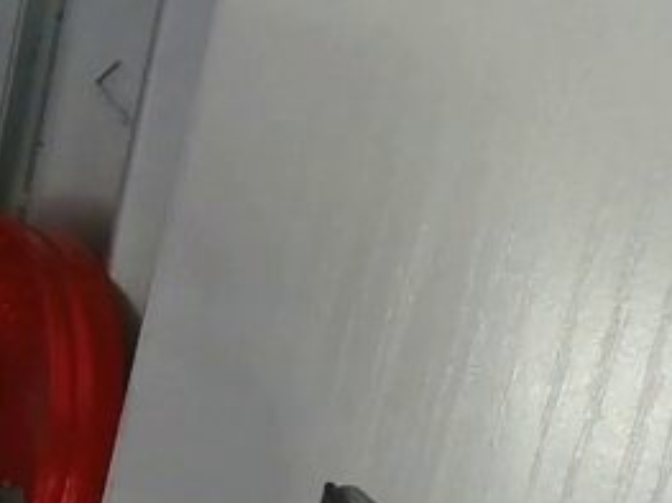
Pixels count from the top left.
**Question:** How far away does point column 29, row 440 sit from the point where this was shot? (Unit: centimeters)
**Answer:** Approximately 17.6 centimeters.

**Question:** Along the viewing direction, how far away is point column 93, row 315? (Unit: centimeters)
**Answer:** Estimated at 17.3 centimeters.

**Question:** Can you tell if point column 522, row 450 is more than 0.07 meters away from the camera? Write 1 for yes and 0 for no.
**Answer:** 1

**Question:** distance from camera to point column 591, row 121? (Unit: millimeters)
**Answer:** Estimated at 163 millimeters.

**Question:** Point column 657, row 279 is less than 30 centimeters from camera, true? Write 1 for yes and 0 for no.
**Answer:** 1

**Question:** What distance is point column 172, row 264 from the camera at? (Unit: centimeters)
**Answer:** Roughly 16.7 centimeters.

